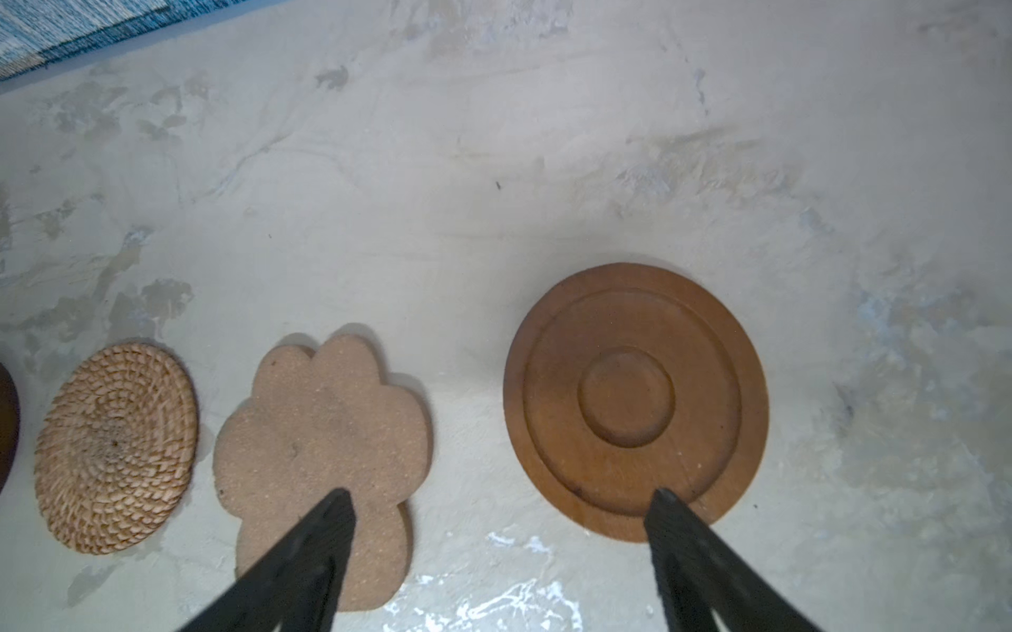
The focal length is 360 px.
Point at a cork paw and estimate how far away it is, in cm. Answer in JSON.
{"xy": [323, 437], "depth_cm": 18.0}
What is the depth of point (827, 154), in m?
0.17
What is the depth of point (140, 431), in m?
0.20
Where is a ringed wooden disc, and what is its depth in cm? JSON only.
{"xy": [635, 399], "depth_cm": 15.6}
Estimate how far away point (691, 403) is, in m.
0.15
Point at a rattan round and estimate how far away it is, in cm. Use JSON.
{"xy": [115, 445], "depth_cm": 20.2}
